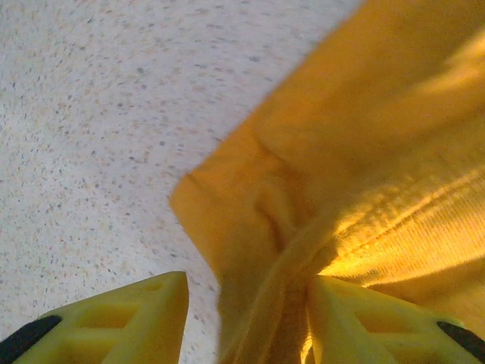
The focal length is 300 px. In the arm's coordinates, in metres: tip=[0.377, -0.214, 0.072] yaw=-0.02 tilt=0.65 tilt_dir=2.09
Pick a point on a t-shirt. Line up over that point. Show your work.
T-shirt: pixel (364, 152)
Spot straight below the gripper: (289, 259)
Gap right in the picture ≈ 0.035 m
Gap up in the picture ≈ 0.050 m
Picture right, in the arm's axes = (cos(yaw), sin(yaw)) = (cos(-0.02), sin(-0.02)) = (1.000, -0.020)
Picture up, in the arm's axes = (-sin(yaw), cos(yaw)) = (0.020, 1.000)
Move = gap right × picture right + gap up × picture up = 0.035 × (1.000, -0.020) + 0.050 × (0.020, 1.000) = (0.036, 0.049) m
Target = tip + move = (0.377, -0.214) + (0.036, 0.049) = (0.413, -0.165) m
Length of the move = √(0.036² + 0.049²) = 0.061 m
Already lined up (within 0.02 m)? 0.061 ≥ 0.02, so no
